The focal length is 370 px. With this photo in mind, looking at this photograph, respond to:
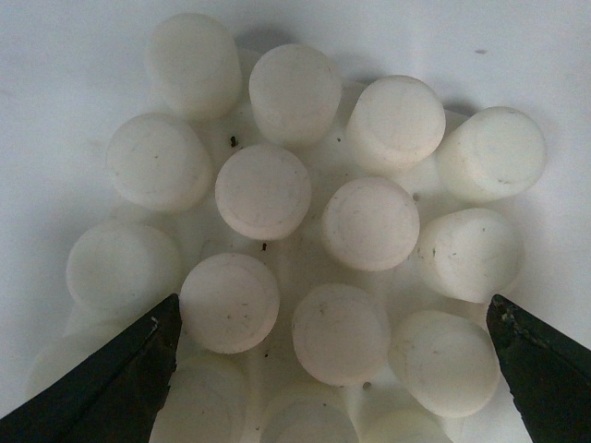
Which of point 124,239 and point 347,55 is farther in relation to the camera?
point 347,55

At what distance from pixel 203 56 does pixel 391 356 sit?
0.096 metres

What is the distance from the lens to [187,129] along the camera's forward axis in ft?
0.325

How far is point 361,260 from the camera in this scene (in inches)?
3.72

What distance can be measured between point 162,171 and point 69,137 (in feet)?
0.149

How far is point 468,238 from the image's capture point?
9.8 centimetres

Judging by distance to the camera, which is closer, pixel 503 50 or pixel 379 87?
pixel 379 87

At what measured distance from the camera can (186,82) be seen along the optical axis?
96 mm

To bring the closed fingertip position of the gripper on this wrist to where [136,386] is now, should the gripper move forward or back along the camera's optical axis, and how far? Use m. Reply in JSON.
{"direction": "back", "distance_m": 0.021}

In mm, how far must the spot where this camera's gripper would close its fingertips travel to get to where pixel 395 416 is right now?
38

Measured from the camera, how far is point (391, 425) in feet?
0.332

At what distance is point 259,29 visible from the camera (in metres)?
0.121

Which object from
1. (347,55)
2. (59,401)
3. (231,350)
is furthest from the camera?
(347,55)

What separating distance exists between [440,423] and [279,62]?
0.111 m

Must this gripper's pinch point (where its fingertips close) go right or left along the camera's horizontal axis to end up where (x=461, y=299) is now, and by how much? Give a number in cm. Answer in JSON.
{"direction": "right", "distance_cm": 4.2}

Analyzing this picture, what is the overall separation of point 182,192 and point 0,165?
0.221 feet

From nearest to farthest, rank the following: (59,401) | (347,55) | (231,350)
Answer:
(59,401) → (231,350) → (347,55)

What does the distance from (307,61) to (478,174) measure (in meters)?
0.055

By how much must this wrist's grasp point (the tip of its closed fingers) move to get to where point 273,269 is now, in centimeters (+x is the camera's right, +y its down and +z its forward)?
(-1.4, -1.0, 0.9)

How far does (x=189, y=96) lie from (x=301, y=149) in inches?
1.37

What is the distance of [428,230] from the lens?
4.22 inches

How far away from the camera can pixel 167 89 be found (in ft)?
0.317

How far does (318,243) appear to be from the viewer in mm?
111

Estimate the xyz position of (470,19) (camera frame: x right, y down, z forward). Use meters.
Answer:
(0.058, -0.069, 0.121)

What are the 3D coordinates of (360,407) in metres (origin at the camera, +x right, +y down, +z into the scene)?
(0.019, 0.053, 0.106)

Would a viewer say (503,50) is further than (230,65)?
Yes

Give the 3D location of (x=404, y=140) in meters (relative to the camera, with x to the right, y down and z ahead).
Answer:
(0.029, -0.023, 0.097)
